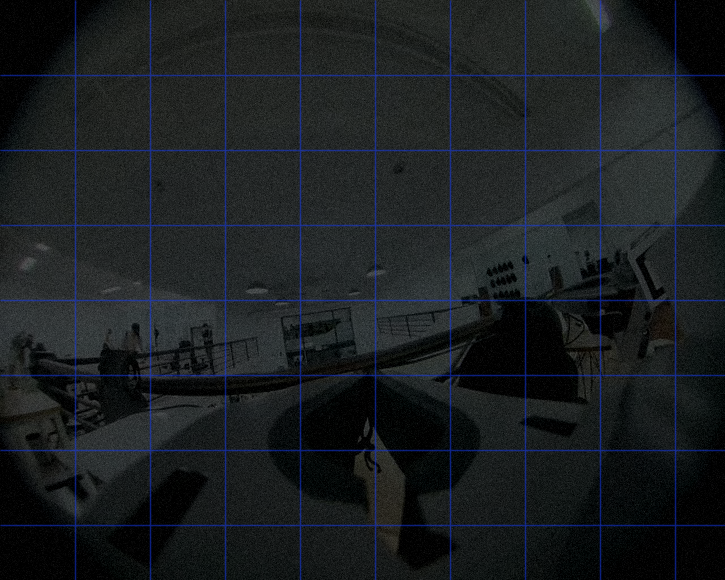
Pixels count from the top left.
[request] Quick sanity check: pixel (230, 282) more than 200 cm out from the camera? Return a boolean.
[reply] true
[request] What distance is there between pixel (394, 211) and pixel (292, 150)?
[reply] 248 cm
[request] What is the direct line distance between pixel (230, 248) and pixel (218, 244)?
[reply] 33 cm
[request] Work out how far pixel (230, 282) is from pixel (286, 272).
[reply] 173 cm
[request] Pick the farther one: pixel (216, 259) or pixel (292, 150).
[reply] pixel (216, 259)
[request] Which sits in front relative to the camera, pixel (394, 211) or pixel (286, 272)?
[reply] pixel (394, 211)
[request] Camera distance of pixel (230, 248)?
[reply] 333 cm
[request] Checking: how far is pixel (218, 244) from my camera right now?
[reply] 302 cm
